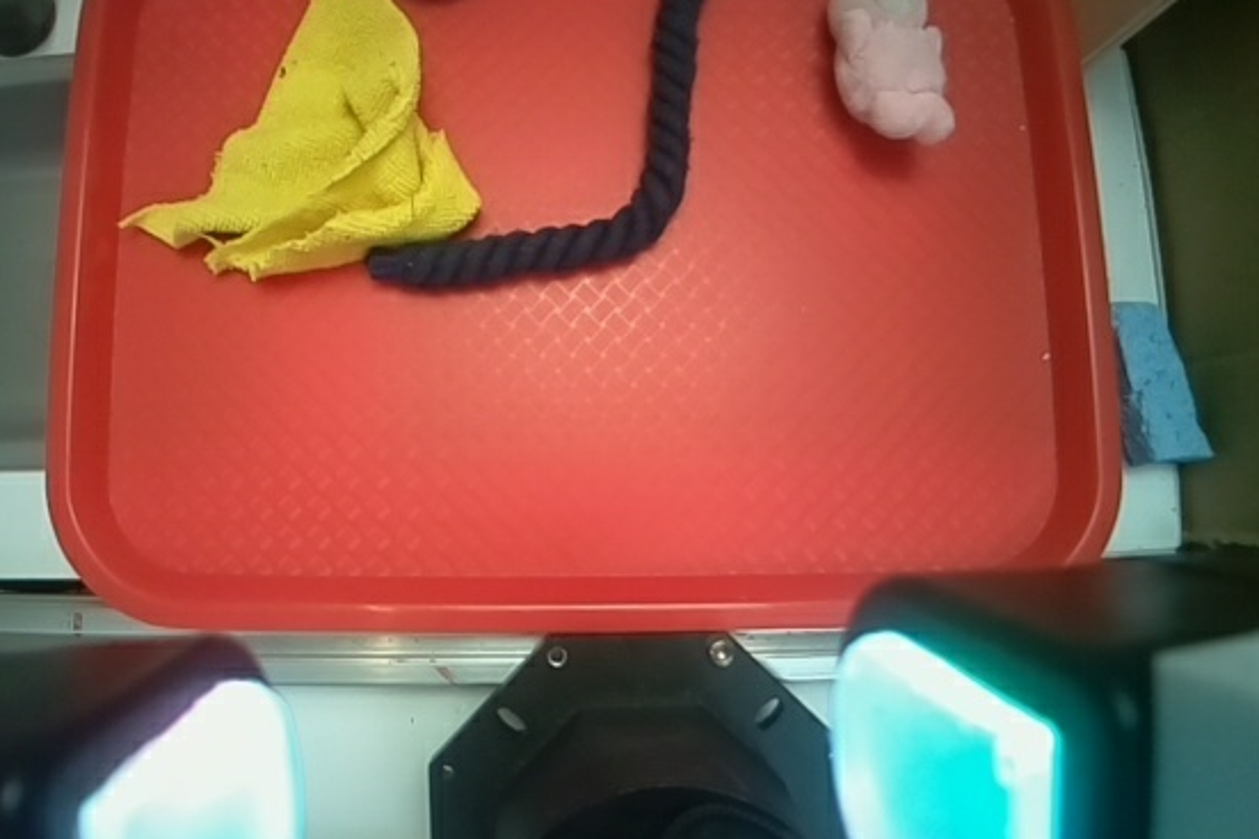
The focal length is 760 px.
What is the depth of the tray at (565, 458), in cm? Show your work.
Physical size ~ 41.2 cm
Edge pixels: (60, 252), (1100, 252)
Size in the image = 1100 - 60 = 1040 px
Distance from the camera = focal length * physical size / size in the image = 760 * 41.2 / 1040 = 30.1 cm
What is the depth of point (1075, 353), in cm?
29.3
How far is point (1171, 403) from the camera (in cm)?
28.9
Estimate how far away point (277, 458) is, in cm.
29.0
